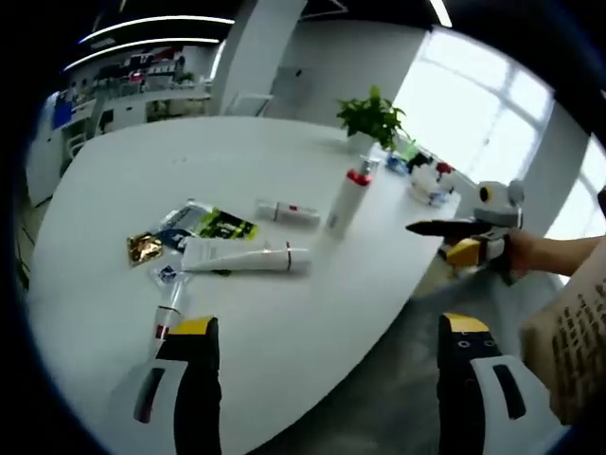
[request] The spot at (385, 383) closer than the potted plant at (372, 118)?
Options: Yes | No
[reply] Yes
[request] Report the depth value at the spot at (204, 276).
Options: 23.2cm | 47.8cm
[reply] 23.2cm
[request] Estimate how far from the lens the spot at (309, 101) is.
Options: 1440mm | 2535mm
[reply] 2535mm
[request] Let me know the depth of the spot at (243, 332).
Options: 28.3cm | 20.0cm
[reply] 20.0cm
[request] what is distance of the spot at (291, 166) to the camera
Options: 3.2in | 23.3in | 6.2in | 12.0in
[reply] 23.3in
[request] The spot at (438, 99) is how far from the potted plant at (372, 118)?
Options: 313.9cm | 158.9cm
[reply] 158.9cm
